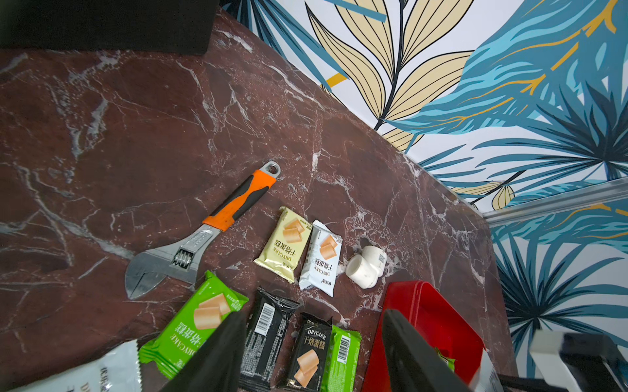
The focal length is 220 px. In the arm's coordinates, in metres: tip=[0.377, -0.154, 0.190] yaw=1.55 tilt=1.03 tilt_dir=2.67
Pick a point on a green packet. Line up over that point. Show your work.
Green packet: at (214, 300)
Where the gripper would land: (216, 308)
Error right in the image ≈ -0.003 m
Error up in the image ≈ 0.008 m
Image right, in the arm's axes = (cos(yaw), sin(yaw)) = (cos(1.55), sin(1.55)) = (0.021, 1.000)
Image up, in the arm's axes = (-sin(yaw), cos(yaw)) = (-1.000, 0.021)
Move = error right × image right + error up × image up = -0.003 × (0.021, 1.000) + 0.008 × (-1.000, 0.021) = (-0.008, -0.003) m
Target = tip + move = (0.377, -0.154) + (-0.008, -0.003) = (0.369, -0.157) m
Length of the move = √((-0.008)² + (-0.003)²) = 0.009 m
Lined up to begin with (within 0.02 m)? 0.009 < 0.02, so yes
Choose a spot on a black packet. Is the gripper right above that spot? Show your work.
Black packet: at (315, 334)
Where the gripper would land: (216, 308)
Error right in the image ≈ 0.113 m
Error up in the image ≈ -0.027 m
Image right, in the arm's axes = (cos(yaw), sin(yaw)) = (cos(1.55), sin(1.55)) = (0.021, 1.000)
Image up, in the arm's axes = (-sin(yaw), cos(yaw)) = (-1.000, 0.021)
Move = error right × image right + error up × image up = 0.113 × (0.021, 1.000) + (-0.027) × (-1.000, 0.021) = (0.029, 0.112) m
Target = tip + move = (0.377, -0.154) + (0.029, 0.112) = (0.406, -0.042) m
Length of the move = √(0.029² + 0.112²) = 0.116 m
Lined up (within 0.02 m)? 0.116 ≥ 0.02, so no
